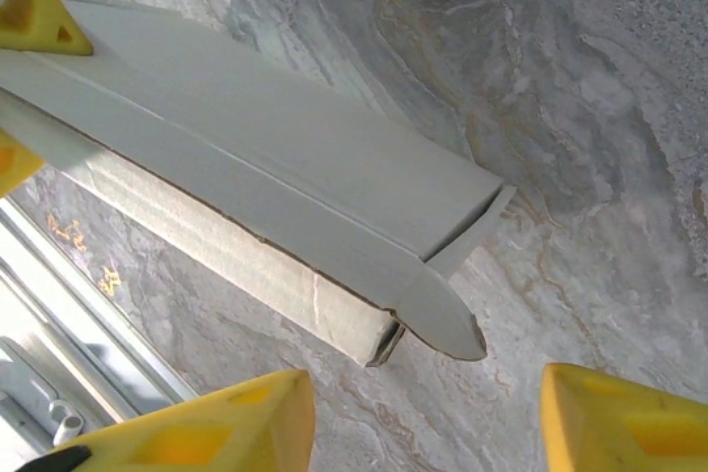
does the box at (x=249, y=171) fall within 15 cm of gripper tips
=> yep
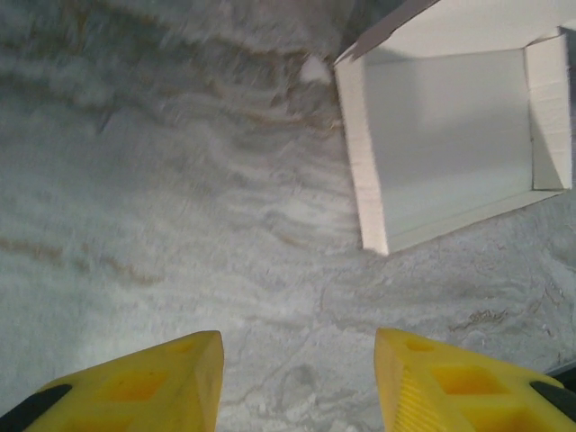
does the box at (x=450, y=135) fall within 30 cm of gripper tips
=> yep
